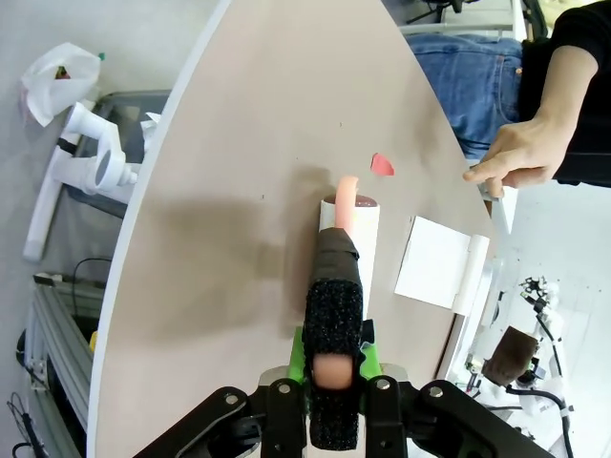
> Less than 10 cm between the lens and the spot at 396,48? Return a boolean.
False
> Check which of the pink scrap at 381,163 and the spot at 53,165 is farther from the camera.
The spot at 53,165 is the more distant one.
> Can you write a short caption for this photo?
Robot gripper over a beige tabletop
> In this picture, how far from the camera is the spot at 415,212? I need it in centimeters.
The spot at 415,212 sits about 42.5 cm away.
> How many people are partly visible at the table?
One person
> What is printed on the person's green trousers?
They're blue denim, with no visible print.
